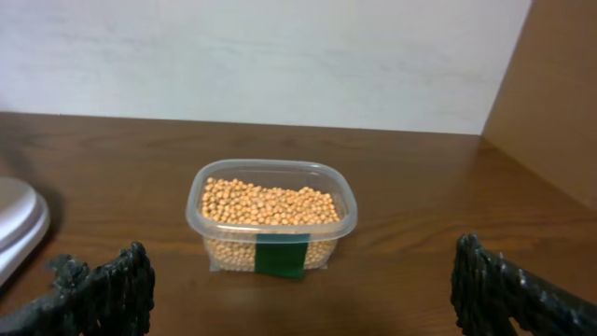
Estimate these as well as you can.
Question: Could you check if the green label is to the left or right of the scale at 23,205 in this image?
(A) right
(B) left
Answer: (A)

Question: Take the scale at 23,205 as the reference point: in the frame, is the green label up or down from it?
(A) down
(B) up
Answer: (A)

